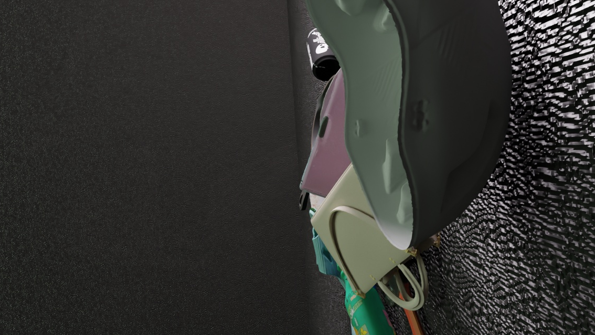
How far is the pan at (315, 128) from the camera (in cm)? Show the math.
Endpoints: (327, 81), (301, 210)
Real span ≈ 30.7 cm
Span in pixels = √((327 - 301)² + (210 - 81)²) = 132 px
Focal length ≈ 480 px
Depth = focal length × real span / span in pixels = 480 × 30.7 / 132 = 111.6 cm
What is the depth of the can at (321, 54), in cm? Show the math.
Endpoints: (308, 34), (333, 75)
Real span ≈ 12.5 cm
Span in pixels = √((333 - 308)² + (75 - 34)²) = 48 px
Depth = focal length × real span / span in pixels = 480 × 12.5 / 48 = 125.0 cm
